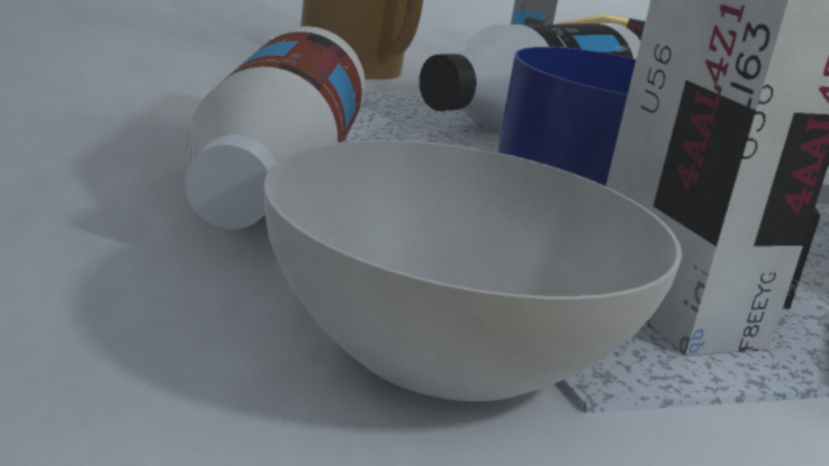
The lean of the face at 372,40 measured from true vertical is 1°.
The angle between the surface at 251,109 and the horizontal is 25°.
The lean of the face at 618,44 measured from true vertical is 50°.
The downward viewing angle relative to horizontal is 21°.
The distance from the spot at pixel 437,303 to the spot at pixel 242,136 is 12.9 cm.
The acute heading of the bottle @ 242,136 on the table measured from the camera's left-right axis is 86°.
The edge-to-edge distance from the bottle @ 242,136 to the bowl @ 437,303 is 1.5 cm.
